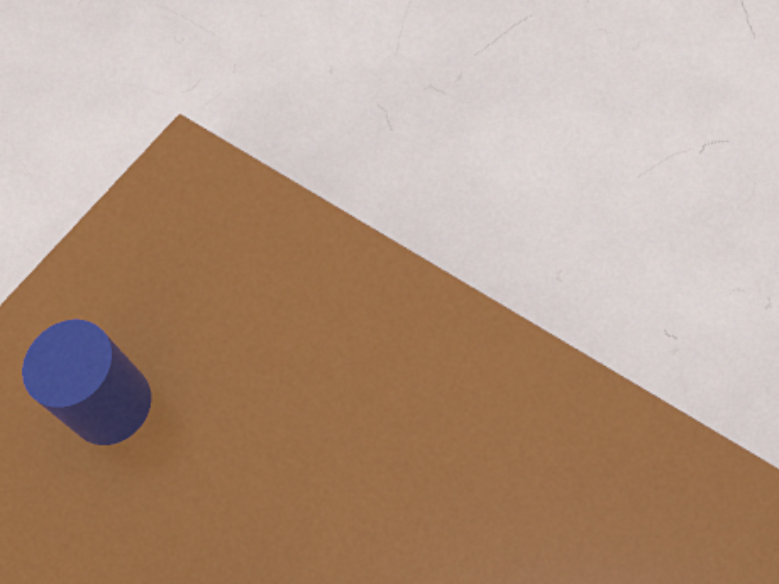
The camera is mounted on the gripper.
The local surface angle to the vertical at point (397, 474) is 90 deg.
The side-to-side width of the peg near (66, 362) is 2cm.
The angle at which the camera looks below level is 62 deg.
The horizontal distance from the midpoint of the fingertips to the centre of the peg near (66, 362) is 7cm.
